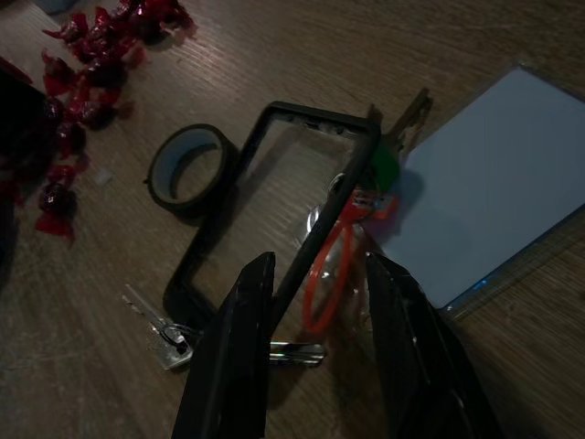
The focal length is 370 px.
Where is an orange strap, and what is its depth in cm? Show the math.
Location: (313, 326)
Edges: (311, 333), (343, 222)
Span in the image = sqrt((343 - 311)^2 + (333 - 222)^2) = 116 px
Actual span: about 4.4 cm
Distance from the camera = focal length * actual span / span in the image = 370 * 4.4 / 116 = 14.0 cm
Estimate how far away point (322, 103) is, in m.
0.18
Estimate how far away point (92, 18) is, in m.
0.31
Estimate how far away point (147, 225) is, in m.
0.20
